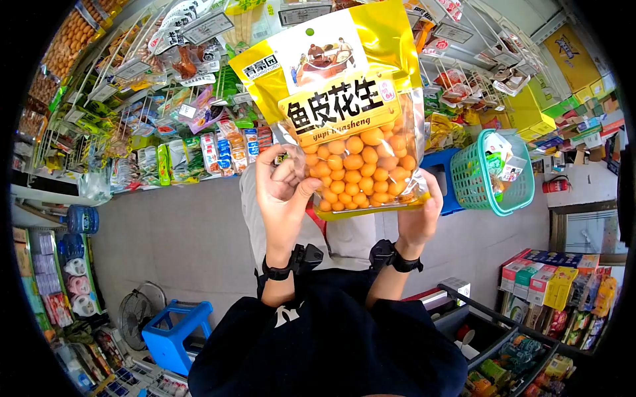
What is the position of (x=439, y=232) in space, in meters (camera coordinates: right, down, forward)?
(0.764, 0.240, 1.171)

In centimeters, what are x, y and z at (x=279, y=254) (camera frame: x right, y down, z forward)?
(-5.8, 7.9, 26.3)

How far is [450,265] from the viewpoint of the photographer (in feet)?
3.932

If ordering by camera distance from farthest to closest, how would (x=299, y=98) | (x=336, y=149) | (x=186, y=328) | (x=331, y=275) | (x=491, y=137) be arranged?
(x=186, y=328), (x=491, y=137), (x=331, y=275), (x=336, y=149), (x=299, y=98)

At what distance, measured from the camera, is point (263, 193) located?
22.8cm

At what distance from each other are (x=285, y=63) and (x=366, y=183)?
0.490 feet

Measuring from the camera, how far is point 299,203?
0.235 m

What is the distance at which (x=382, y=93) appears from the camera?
6.15 inches

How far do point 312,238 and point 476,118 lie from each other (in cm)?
102.4

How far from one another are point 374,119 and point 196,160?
951mm

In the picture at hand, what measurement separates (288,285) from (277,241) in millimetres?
155

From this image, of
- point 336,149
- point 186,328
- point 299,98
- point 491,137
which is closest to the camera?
point 299,98

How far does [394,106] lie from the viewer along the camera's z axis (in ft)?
0.527

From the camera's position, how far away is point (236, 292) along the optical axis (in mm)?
1078

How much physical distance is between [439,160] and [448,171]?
3.62 inches

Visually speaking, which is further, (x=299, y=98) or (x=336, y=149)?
(x=336, y=149)

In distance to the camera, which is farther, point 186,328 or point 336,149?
point 186,328

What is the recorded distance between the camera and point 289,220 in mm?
234

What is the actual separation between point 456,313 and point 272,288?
41.99 inches

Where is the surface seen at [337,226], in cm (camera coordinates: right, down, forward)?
(4.3, 8.9, 59.5)

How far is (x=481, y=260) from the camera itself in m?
1.140

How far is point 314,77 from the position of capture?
15.8 cm
